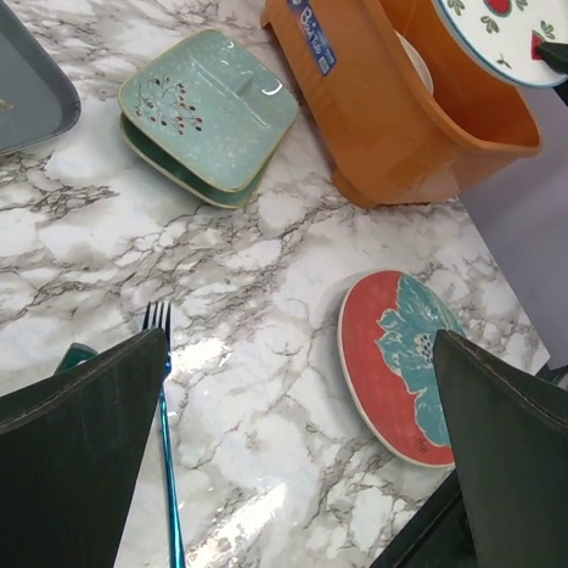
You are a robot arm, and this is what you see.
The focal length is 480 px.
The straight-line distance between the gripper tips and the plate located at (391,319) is 0.392 m.
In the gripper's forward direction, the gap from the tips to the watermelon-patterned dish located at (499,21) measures 0.397 m.
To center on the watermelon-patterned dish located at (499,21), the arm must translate right.
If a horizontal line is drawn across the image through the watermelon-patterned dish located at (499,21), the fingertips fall below it.
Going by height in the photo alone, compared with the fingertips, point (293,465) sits lower.
